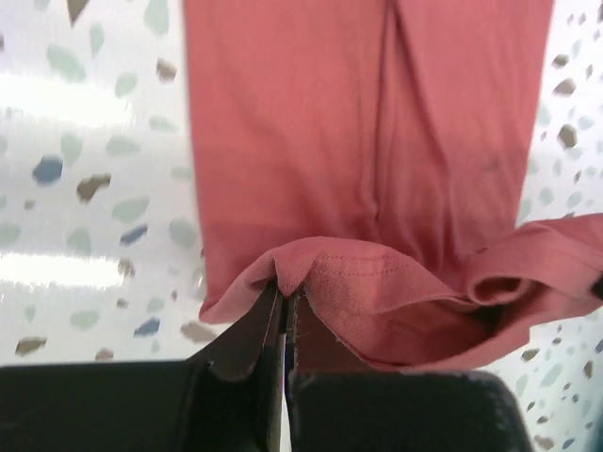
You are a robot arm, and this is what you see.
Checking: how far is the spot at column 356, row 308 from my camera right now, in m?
0.147 m

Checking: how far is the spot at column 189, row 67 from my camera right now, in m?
0.203 m

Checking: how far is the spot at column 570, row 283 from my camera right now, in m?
0.155 m

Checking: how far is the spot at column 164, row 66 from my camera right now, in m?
0.199 m

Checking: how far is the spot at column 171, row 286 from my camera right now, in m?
0.221 m

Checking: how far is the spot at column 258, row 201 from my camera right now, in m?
0.227 m

